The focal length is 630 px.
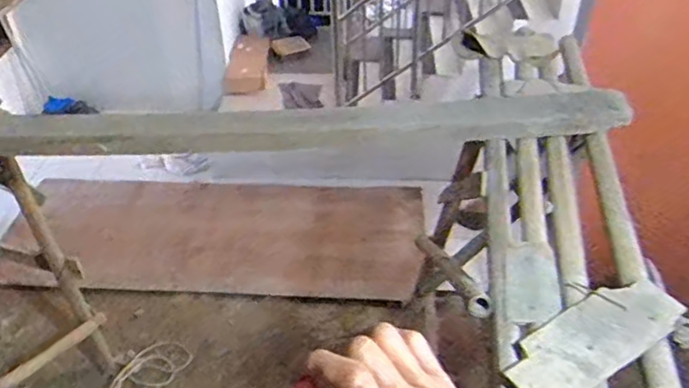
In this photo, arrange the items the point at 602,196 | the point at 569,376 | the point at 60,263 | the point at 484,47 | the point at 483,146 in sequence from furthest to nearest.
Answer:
the point at 60,263 > the point at 484,47 > the point at 483,146 > the point at 602,196 > the point at 569,376

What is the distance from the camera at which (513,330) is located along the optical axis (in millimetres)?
1156

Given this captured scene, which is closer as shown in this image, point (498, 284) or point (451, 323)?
point (498, 284)

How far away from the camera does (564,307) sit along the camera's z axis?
119.1cm

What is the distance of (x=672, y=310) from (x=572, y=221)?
30.4 cm

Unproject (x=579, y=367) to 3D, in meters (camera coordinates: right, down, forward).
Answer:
(0.395, 0.293, 1.062)

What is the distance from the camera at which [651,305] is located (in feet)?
3.809

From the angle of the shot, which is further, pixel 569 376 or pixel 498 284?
pixel 498 284

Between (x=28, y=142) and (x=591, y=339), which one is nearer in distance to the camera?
(x=591, y=339)

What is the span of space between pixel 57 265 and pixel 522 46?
6.584 ft

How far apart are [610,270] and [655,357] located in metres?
0.223

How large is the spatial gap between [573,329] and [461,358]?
1.686m

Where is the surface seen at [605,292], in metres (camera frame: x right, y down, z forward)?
(0.488, 0.184, 1.182)

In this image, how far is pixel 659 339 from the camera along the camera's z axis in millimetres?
1114

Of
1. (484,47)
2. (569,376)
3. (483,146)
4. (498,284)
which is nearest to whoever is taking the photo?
(569,376)

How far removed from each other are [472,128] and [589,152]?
12.52 inches

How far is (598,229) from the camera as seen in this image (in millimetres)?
1397

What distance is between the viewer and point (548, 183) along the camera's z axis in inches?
60.49

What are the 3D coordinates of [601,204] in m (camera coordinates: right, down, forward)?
(0.596, 0.024, 1.470)

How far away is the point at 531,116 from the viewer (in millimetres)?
1652

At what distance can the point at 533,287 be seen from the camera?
4.003 feet

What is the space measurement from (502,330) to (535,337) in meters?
0.065

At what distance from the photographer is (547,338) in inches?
43.60
